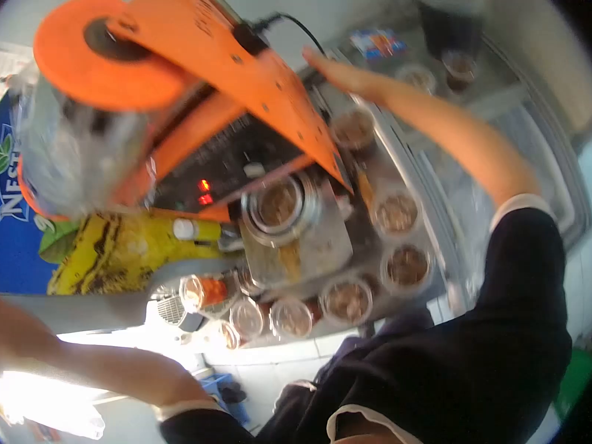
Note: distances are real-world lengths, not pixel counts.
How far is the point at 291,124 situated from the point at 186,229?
23.2cm

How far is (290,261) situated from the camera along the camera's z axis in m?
0.346

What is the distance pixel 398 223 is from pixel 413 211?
34mm

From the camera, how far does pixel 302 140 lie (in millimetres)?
238

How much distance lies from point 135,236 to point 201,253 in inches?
5.69

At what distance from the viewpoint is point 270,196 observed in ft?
1.245

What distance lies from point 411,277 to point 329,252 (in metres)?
0.154

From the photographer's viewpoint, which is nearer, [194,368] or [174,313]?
[174,313]

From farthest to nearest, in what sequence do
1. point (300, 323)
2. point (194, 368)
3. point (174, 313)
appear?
1. point (194, 368)
2. point (174, 313)
3. point (300, 323)

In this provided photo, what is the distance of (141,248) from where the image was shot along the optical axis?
0.953 feet

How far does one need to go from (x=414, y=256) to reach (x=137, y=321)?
0.446 m

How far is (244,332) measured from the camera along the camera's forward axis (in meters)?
0.484

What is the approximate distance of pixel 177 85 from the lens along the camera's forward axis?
0.350 feet

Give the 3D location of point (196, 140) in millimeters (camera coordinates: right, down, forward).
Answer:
(-88, -73, 179)

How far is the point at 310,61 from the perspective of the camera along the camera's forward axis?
0.834 feet

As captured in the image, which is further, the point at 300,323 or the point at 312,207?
the point at 300,323

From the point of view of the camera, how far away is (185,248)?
381 millimetres

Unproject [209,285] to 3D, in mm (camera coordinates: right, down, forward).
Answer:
(-200, 150, 491)

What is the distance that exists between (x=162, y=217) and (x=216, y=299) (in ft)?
0.842

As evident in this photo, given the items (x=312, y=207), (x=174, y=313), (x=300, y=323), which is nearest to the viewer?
(x=312, y=207)

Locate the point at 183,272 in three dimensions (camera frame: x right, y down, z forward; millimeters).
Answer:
(-201, 92, 367)

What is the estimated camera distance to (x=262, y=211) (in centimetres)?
38.7
